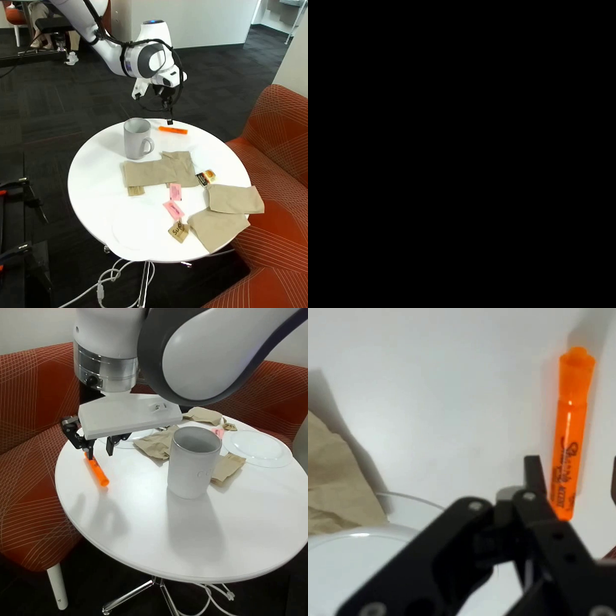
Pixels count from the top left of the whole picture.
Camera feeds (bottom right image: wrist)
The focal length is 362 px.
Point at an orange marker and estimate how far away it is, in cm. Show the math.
Position in the image: (571, 434)
Endpoints: (555, 431), (584, 435)
Apparent span = √((584 - 555)² + (435 - 431)²) = 29 px
Actual span ≈ 1.7 cm
Distance from the camera = focal length × actual span / apparent span = 362 × 1.7 / 29 = 21.2 cm
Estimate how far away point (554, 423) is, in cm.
21.7
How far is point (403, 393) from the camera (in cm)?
19.9
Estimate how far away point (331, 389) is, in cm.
19.4
